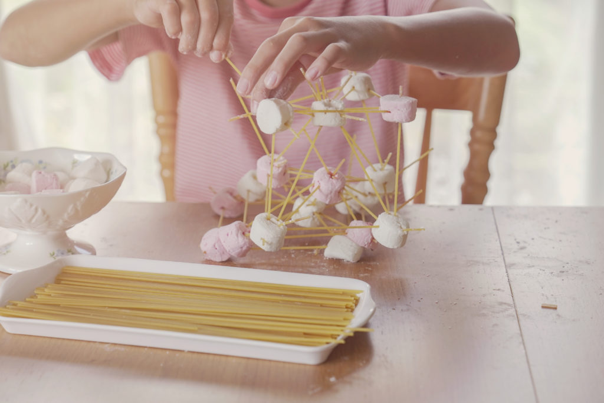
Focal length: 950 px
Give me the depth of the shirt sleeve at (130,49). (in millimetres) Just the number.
1039
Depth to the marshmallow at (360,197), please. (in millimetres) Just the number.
850
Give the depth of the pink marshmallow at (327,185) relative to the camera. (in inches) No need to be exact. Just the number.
31
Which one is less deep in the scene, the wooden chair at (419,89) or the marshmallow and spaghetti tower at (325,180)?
marshmallow and spaghetti tower
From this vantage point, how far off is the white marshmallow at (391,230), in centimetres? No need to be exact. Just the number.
75
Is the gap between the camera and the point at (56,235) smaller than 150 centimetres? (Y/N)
Y.
